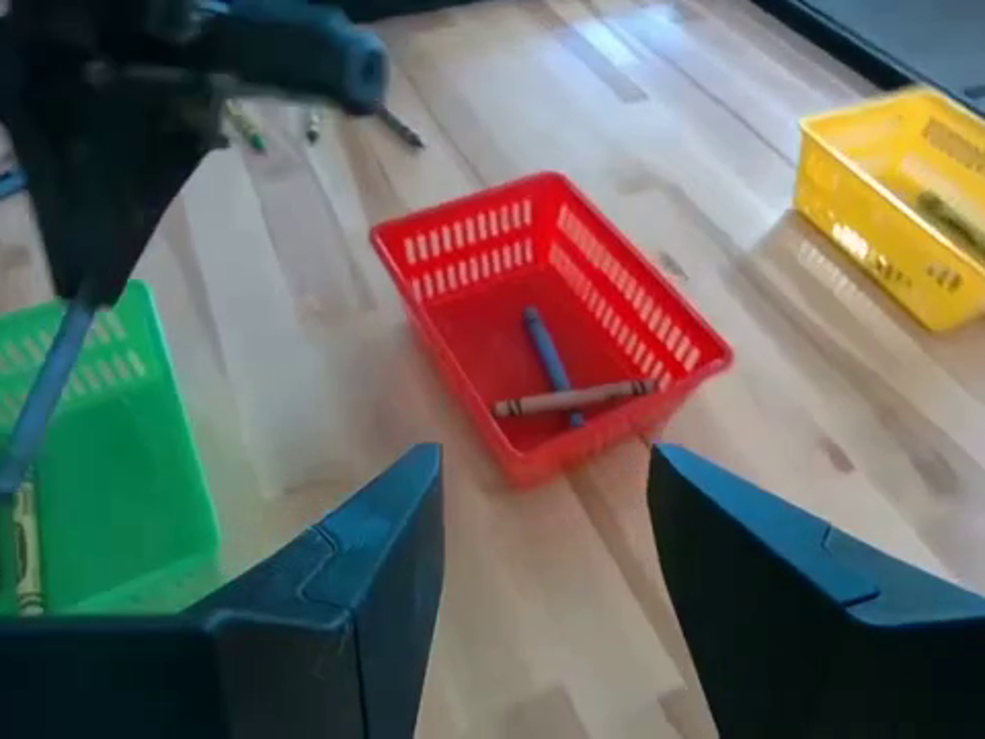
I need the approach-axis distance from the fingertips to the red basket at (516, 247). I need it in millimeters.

283 millimeters

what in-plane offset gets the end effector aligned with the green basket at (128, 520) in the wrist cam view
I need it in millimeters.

Left 174 millimeters, down 111 millimeters

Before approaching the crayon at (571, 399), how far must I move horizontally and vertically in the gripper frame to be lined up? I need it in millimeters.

Right 24 millimeters, down 71 millimeters

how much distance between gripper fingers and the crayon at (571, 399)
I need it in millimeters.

211 millimeters

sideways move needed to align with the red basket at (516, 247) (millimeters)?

Left 1 millimeter

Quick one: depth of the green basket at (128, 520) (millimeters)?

293 millimeters

